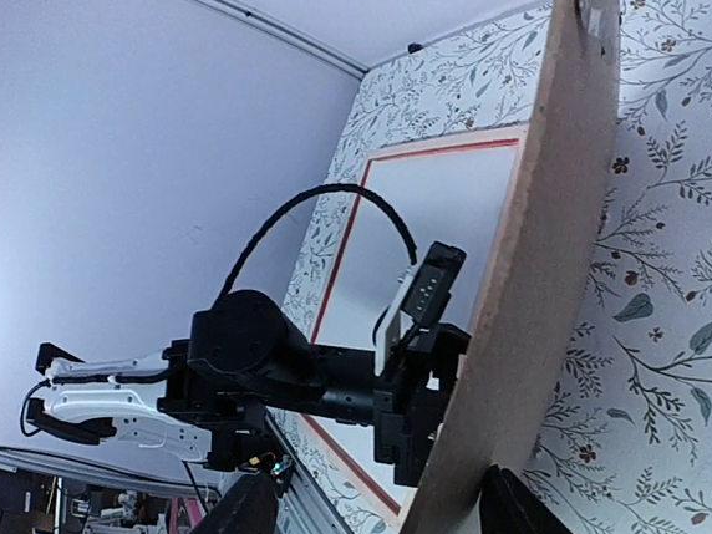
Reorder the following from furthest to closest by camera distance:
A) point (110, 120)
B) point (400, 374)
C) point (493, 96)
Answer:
1. point (110, 120)
2. point (493, 96)
3. point (400, 374)

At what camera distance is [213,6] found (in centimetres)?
71.2

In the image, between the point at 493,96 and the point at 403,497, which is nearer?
the point at 403,497

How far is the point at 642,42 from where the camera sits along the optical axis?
30.0 centimetres

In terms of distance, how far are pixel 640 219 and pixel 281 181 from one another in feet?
2.312

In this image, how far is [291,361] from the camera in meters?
0.264

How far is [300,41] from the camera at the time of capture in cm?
80.0

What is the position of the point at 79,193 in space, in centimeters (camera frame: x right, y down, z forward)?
(-52.0, -14.0, 67.4)

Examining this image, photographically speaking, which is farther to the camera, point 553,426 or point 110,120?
point 110,120

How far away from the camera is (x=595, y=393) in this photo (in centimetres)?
27.5

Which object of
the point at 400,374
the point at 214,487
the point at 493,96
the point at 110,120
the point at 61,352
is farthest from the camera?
the point at 214,487

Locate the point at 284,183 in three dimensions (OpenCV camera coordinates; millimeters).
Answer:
(-149, -173, 864)

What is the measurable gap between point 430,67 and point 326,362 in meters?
0.519

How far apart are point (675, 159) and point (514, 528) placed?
1.057ft

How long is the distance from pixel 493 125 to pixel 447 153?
0.078 meters

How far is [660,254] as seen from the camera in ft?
0.851

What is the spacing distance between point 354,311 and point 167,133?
50.1cm

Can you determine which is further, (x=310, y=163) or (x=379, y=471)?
(x=310, y=163)

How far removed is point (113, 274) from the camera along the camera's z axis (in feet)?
2.390

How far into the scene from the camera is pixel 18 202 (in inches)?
24.19

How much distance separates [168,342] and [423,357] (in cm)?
66.2

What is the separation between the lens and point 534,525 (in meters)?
0.064

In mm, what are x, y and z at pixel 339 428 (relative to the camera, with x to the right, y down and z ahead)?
(-24, 219, 546)
